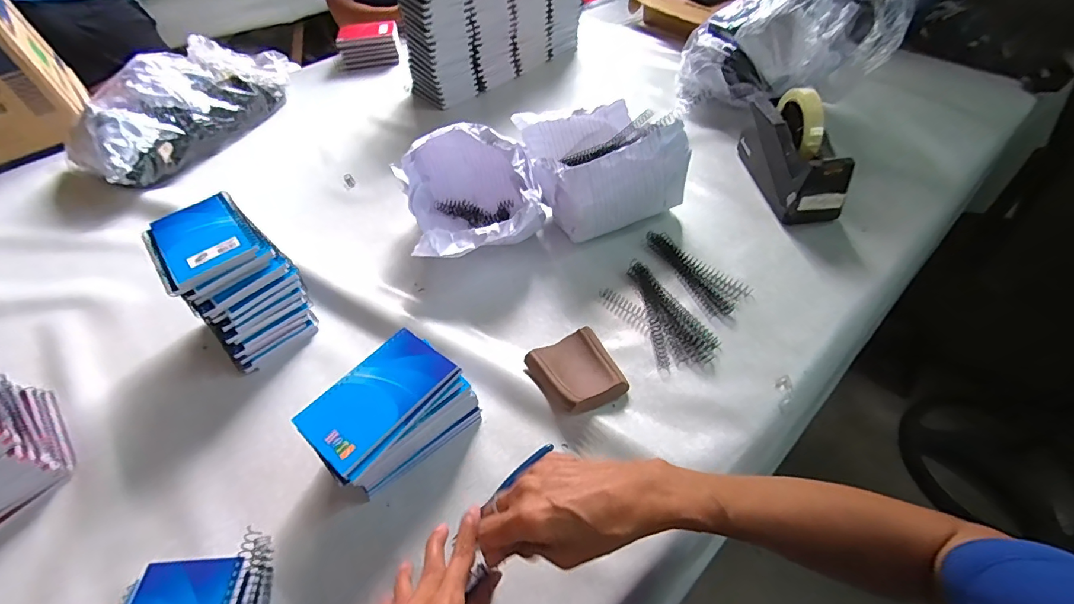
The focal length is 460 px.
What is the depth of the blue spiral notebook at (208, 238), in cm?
49.2
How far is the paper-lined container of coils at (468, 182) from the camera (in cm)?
62.9
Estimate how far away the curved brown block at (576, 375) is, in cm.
49.3
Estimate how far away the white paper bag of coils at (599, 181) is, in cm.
65.9
